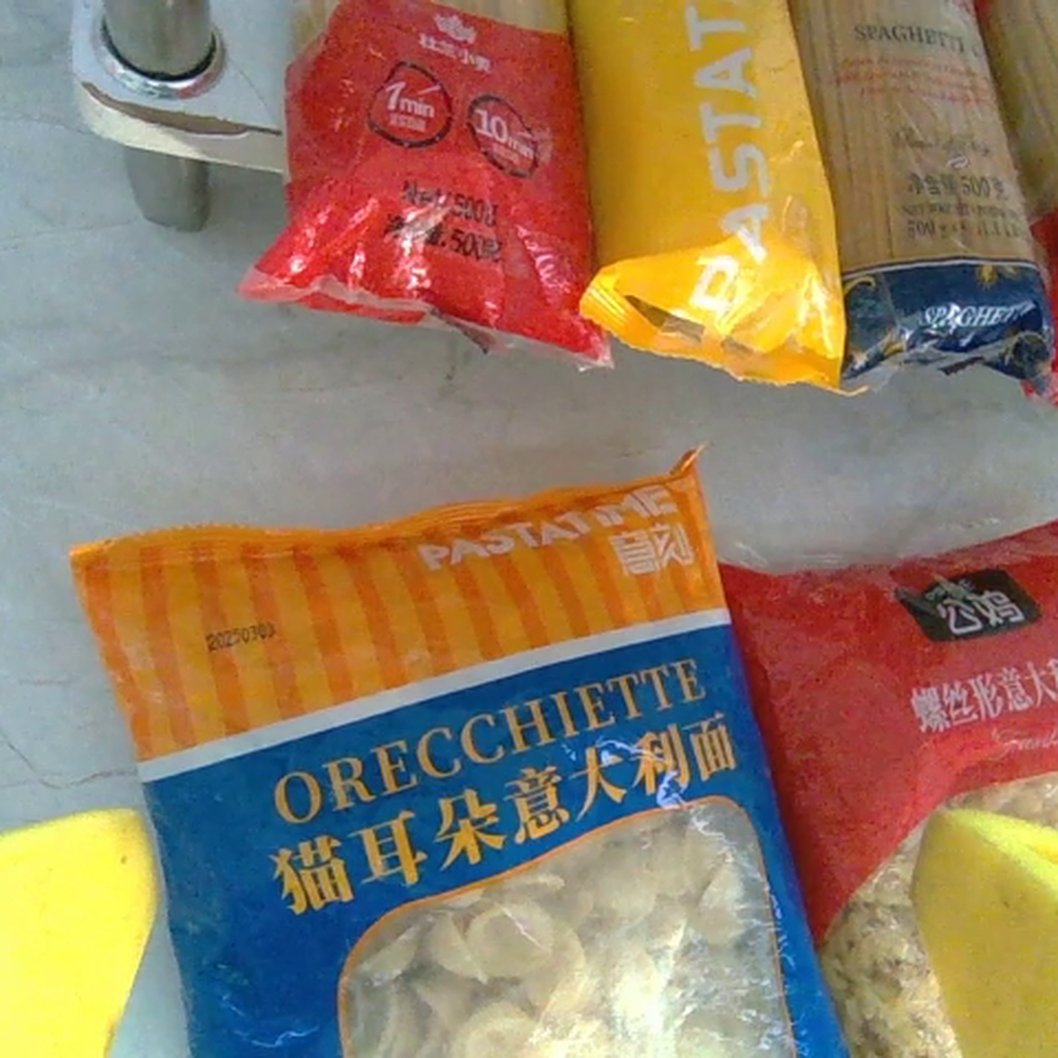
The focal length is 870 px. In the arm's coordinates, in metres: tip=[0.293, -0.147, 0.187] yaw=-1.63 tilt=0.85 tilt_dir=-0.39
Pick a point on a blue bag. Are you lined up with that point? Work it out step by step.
Blue bag: at (497, 814)
Where the gripper would land if lowered vertically: (348, 845)
Gap right in the image ≈ 0.034 m
Gap up in the image ≈ 0.007 m
Image right, in the arm's axes = (cos(yaw), sin(yaw)) = (cos(-1.63), sin(-1.63)) = (-0.059, -0.998)
Image up, in the arm's axes = (-sin(yaw), cos(yaw)) = (0.998, -0.059)
Move = gap right * image right + gap up * image up = 0.034 * (-0.059, -0.998) + 0.007 * (0.998, -0.059) = (0.005, -0.034) m
New position = tip + move = (0.293, -0.147) + (0.005, -0.034) = (0.298, -0.181) m
Distance to move = sqrt(0.005^2 + (-0.034)^2) = 0.034 m
Lined up (within 0.02 m)? 0.034 >= 0.02, so no
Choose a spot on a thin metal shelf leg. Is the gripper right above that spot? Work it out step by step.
Thin metal shelf leg: at (168, 188)
Where the gripper would land if lowered vertically: (348, 845)
Gap right in the image ≈ -0.062 m
Gap up in the image ≈ 0.185 m
Image right, in the arm's axes = (cos(yaw), sin(yaw)) = (cos(-1.63), sin(-1.63)) = (-0.059, -0.998)
Image up, in the arm's axes = (-sin(yaw), cos(yaw)) = (0.998, -0.059)
Move = gap right * image right + gap up * image up = -0.062 * (-0.059, -0.998) + 0.185 * (0.998, -0.059) = (0.188, 0.051) m
New position = tip + move = (0.293, -0.147) + (0.188, 0.051) = (0.481, -0.096) m
Distance to move = sqrt(0.188^2 + 0.051^2) = 0.195 m
Lined up (within 0.02 m)? 0.195 >= 0.02, so no
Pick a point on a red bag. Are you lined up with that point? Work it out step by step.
Red bag: at (937, 684)
Where the gripper would land if lowered vertically: (348, 845)
Gap right in the image ≈ 0.178 m
Gap up in the image ≈ 0.046 m
Image right, in the arm's axes = (cos(yaw), sin(yaw)) = (cos(-1.63), sin(-1.63)) = (-0.059, -0.998)
Image up, in the arm's axes = (-sin(yaw), cos(yaw)) = (0.998, -0.059)
Move = gap right * image right + gap up * image up = 0.178 * (-0.059, -0.998) + 0.046 * (0.998, -0.059) = (0.035, -0.180) m
New position = tip + move = (0.293, -0.147) + (0.035, -0.180) = (0.328, -0.327) m
Distance to move = sqrt(0.035^2 + (-0.180)^2) = 0.183 m
Lined up (within 0.02 m)? 0.183 >= 0.02, so no
